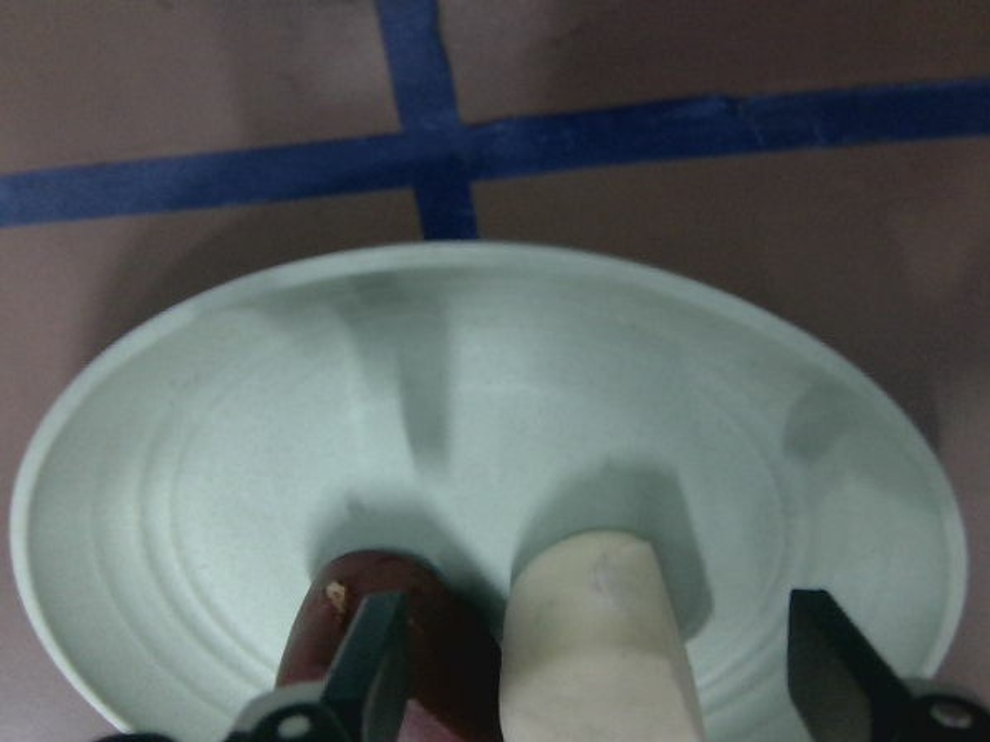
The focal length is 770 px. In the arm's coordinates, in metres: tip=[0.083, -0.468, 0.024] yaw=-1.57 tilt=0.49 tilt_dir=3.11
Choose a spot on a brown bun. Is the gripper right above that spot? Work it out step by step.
Brown bun: pixel (437, 641)
Where the gripper would land: (593, 622)
Error right in the picture ≈ -0.034 m
Error up in the picture ≈ -0.013 m
Picture right, in the arm's axes = (cos(yaw), sin(yaw)) = (cos(-1.57), sin(-1.57)) = (0.001, -1.000)
Picture up, in the arm's axes = (-sin(yaw), cos(yaw)) = (1.000, 0.001)
Move = error right × picture right + error up × picture up = -0.034 × (0.001, -1.000) + (-0.013) × (1.000, 0.001) = (-0.013, 0.034) m
Goal = tip + move = (0.083, -0.468) + (-0.013, 0.034) = (0.070, -0.434) m
Distance to move = √((-0.013)² + 0.034²) = 0.036 m
Lined up (within 0.02 m)? 0.036 ≥ 0.02, so no
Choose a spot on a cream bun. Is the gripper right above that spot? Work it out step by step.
Cream bun: pixel (590, 610)
Where the gripper would land: (593, 622)
Error right in the picture ≈ -0.001 m
Error up in the picture ≈ 0.005 m
Picture right, in the arm's axes = (cos(yaw), sin(yaw)) = (cos(-1.57), sin(-1.57)) = (0.001, -1.000)
Picture up, in the arm's axes = (-sin(yaw), cos(yaw)) = (1.000, 0.001)
Move = error right × picture right + error up × picture up = -0.001 × (0.001, -1.000) + 0.005 × (1.000, 0.001) = (0.005, 0.001) m
Goal = tip + move = (0.083, -0.468) + (0.005, 0.001) = (0.088, -0.467) m
Distance to move = √(0.005² + 0.001²) = 0.005 m
Lined up (within 0.02 m)? 0.005 < 0.02, so yes
